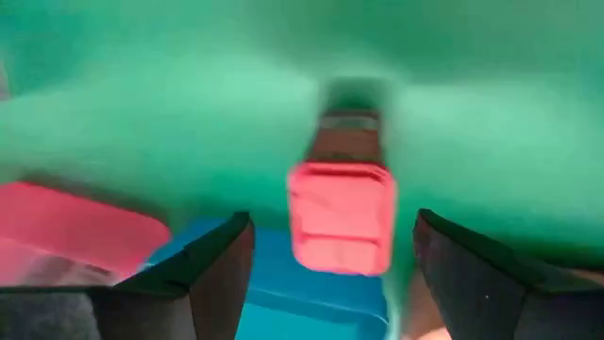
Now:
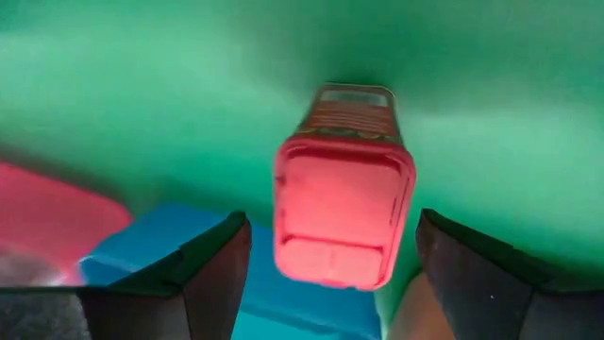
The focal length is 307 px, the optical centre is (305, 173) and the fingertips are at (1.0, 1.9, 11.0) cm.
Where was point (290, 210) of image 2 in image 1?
[303, 215]
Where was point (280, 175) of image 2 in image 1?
[293, 190]
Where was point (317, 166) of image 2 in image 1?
[321, 182]
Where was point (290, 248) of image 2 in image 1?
[307, 245]
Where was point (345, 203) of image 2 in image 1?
[346, 205]
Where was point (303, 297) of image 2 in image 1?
[319, 285]
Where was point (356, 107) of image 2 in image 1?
[350, 132]
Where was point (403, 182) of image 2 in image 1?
[386, 190]
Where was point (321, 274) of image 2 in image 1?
[333, 264]
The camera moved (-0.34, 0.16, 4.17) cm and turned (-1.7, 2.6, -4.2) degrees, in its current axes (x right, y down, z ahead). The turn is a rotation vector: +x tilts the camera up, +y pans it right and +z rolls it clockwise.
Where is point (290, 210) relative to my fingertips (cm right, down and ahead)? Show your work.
In image 1: (303, 215)
Lens distortion: small
Without the rotation = (303, 215) rotated by (1.7, -2.6, 4.2) degrees = (286, 205)
Parallax in y = 205 - 210 = -5 px, too small to triangulate
Estimated depth ≈ 11.6 cm
Right of the camera = (x - centre x) × depth / focal length = (290 - 305) × 11.6 / 307 = -0.6 cm
Down from the camera = (y - centre y) × depth / focal length = (210 - 173) × 11.6 / 307 = 1.4 cm
From the fingertips = (right, down, depth) - fingertips = (-0.6, 1.4, 11.6) - (1.0, 1.9, 11.0) = (-1.6, -0.5, 0.6) cm
Between the fingers? maybe
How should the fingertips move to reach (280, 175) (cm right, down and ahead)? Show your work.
In image 1: (293, 190)
Lens distortion: small
Without the rotation = (293, 190) rotated by (1.7, -2.6, 4.2) degrees = (278, 179)
Parallax in y = 179 - 175 = 4 px, too small to triangulate
Estimated depth ≈ 11.0 cm
Right of the camera = (x - centre x) × depth / focal length = (280 - 305) × 11.0 / 307 = -0.9 cm
Down from the camera = (y - centre y) × depth / focal length = (175 - 173) × 11.0 / 307 = 0.1 cm
From the fingertips = (right, down, depth) - fingertips = (-0.9, 0.1, 11.0) - (1.0, 1.9, 11.0) = (-1.9, -1.8, 0.0) cm
Between the fingers? maybe
